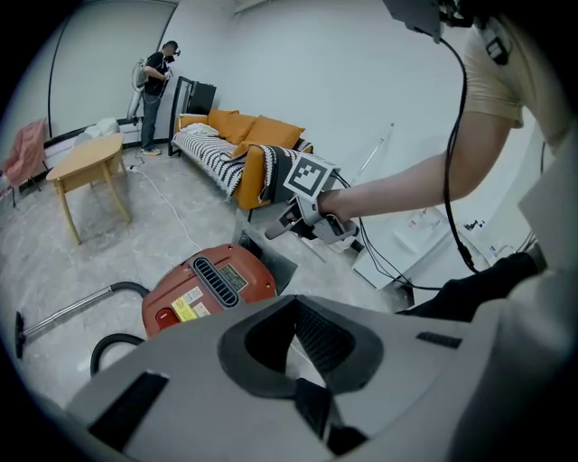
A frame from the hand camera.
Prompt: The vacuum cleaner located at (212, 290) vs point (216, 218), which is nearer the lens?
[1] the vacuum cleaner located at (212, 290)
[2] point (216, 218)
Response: [1] the vacuum cleaner located at (212, 290)

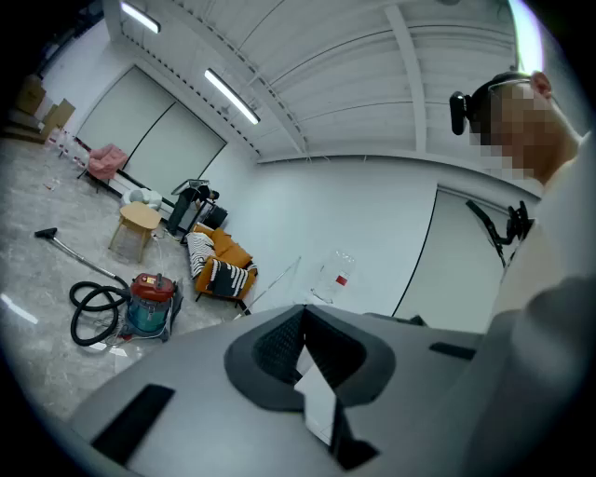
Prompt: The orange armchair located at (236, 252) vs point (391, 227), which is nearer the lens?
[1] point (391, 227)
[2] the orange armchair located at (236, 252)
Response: [1] point (391, 227)

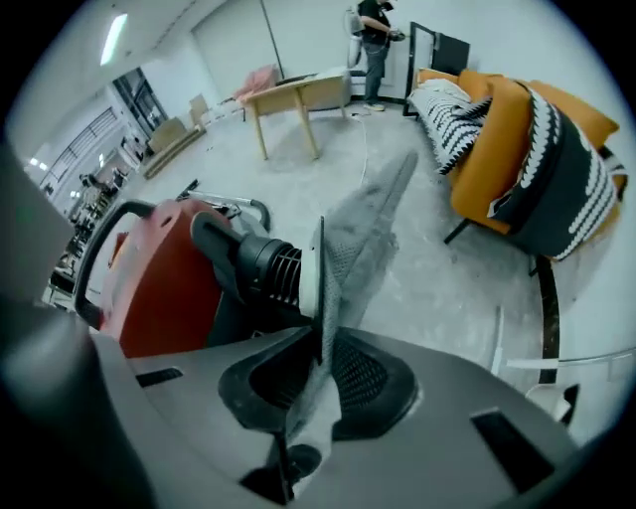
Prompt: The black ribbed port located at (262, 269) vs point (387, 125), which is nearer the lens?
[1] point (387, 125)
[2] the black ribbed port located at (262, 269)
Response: [2] the black ribbed port located at (262, 269)

